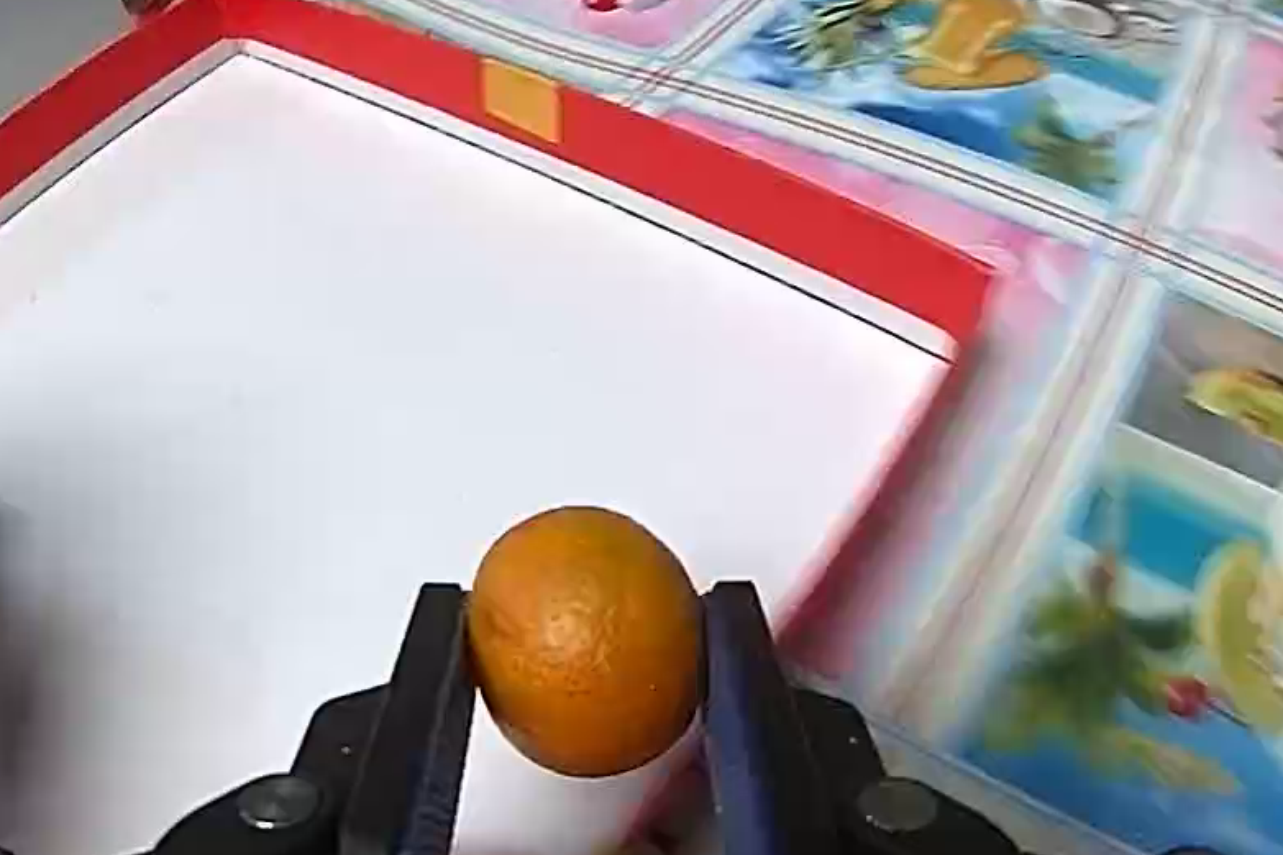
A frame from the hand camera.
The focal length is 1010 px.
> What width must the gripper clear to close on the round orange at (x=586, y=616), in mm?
About 25 millimeters
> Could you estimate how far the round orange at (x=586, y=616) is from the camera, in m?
About 0.101 meters
